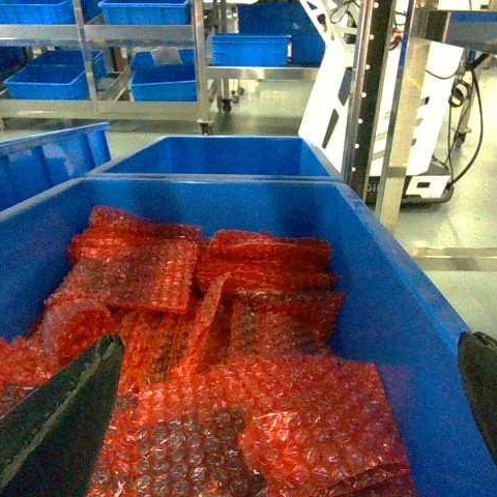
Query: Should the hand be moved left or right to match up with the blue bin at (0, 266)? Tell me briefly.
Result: Left, that's it.
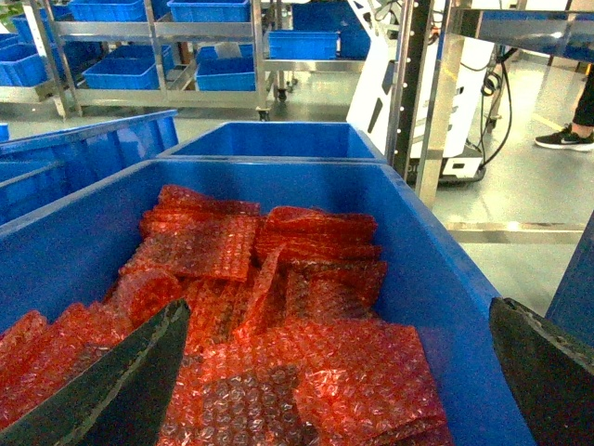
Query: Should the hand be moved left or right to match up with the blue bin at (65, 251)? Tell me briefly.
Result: Left, that's it.
